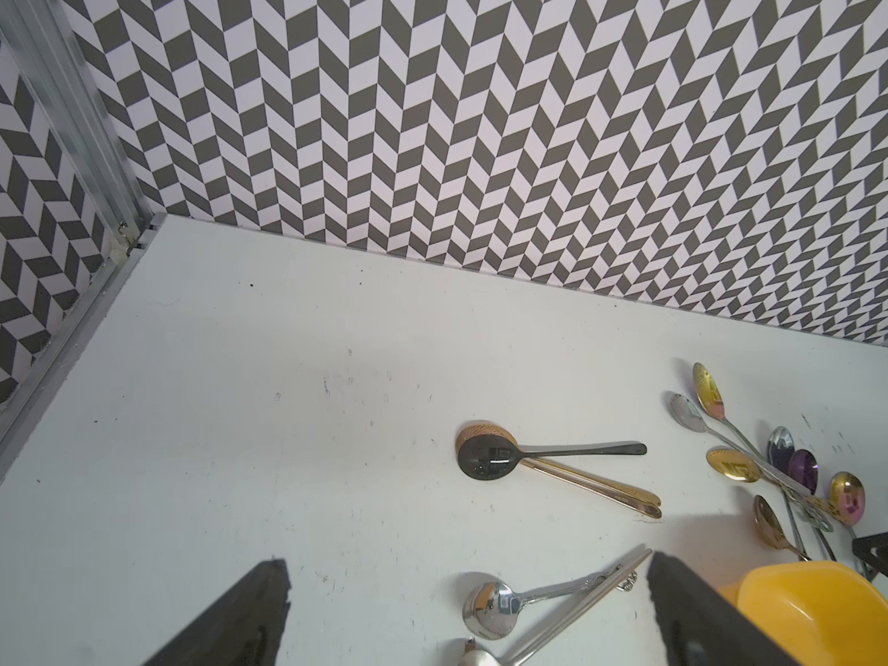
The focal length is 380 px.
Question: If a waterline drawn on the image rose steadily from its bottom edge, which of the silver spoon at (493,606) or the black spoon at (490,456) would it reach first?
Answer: the silver spoon

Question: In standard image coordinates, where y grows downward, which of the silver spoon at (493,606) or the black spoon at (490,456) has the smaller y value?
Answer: the black spoon

